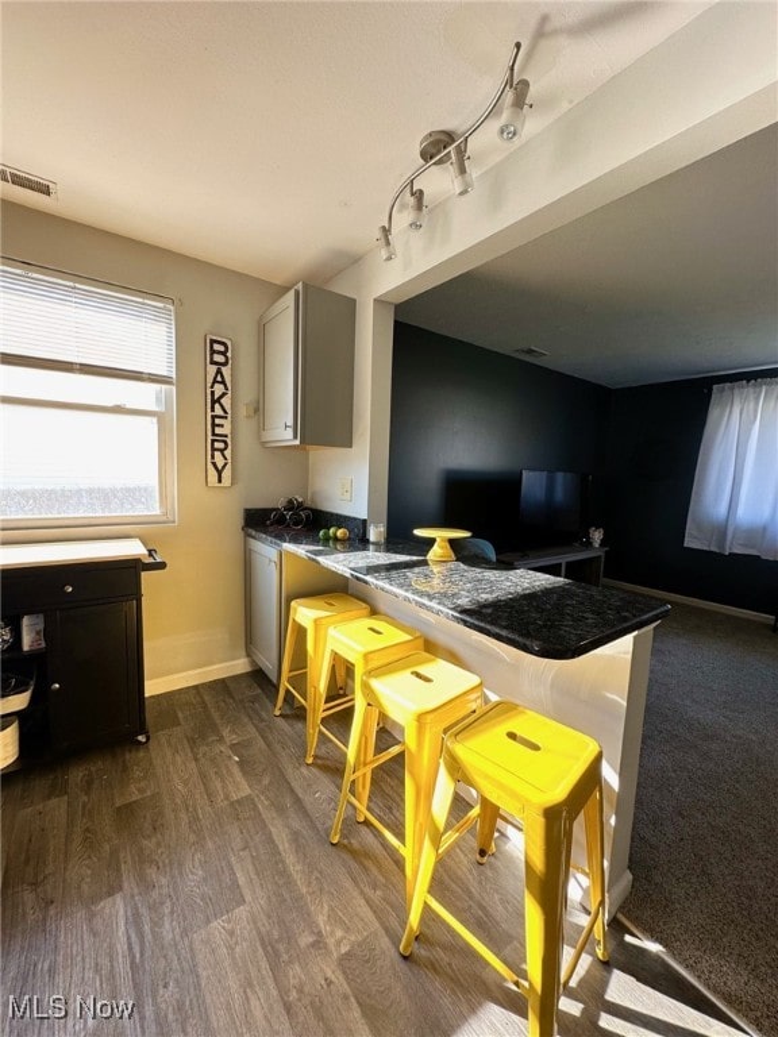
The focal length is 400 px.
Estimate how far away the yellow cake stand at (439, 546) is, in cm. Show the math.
Edge pixels: (412, 532), (471, 532)
Real span ~ 25.2 cm
Span in pixels = 471 - 412 = 59 px
Depth = focal length * real span / span in pixels = 400 * 25.2 / 59 = 170.8 cm
